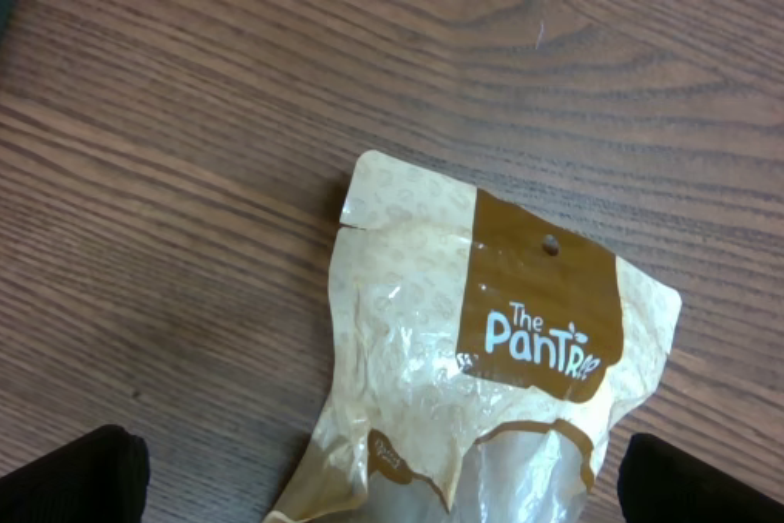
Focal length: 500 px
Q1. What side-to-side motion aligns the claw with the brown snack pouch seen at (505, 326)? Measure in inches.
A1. 1.6 inches right

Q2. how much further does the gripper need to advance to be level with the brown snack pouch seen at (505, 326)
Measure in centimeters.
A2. 6.5 centimeters

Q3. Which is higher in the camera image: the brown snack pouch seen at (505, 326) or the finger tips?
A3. the brown snack pouch seen at (505, 326)

